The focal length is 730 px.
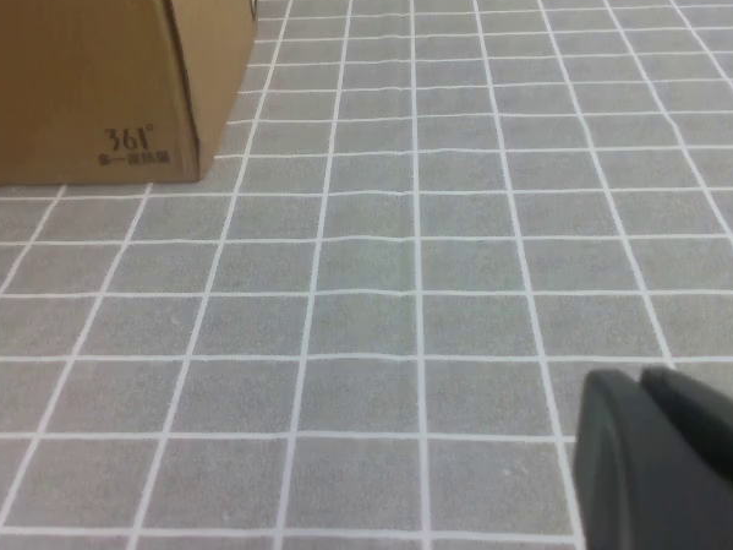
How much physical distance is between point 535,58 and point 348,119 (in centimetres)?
14.4

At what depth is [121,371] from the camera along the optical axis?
0.299m

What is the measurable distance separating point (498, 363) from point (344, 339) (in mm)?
64

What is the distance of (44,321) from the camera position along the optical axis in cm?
32.3

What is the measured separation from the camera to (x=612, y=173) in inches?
15.57

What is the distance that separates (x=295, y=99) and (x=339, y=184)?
0.337 ft

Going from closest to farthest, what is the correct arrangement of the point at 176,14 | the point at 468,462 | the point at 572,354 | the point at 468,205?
the point at 468,462 < the point at 572,354 < the point at 176,14 < the point at 468,205

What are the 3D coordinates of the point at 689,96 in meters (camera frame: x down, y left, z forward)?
(-0.108, -0.194, 0.453)

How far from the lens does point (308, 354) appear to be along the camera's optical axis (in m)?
0.302

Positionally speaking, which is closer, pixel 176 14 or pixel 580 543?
pixel 580 543

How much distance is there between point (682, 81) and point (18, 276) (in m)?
0.399

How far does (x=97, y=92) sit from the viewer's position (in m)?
0.365

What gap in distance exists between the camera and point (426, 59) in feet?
1.670

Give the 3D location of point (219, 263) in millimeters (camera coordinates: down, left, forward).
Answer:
(-5, 70, 350)

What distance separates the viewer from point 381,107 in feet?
1.513

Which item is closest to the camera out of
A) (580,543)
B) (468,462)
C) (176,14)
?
(580,543)

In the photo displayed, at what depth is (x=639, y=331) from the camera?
1.007ft

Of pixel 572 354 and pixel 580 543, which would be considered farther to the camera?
pixel 572 354

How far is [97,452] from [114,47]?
19.1cm

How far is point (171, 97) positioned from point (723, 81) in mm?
334

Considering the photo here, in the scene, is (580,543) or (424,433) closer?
(580,543)

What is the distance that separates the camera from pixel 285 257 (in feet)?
1.153

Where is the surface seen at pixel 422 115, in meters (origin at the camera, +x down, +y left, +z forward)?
(-0.097, -0.034, 0.451)
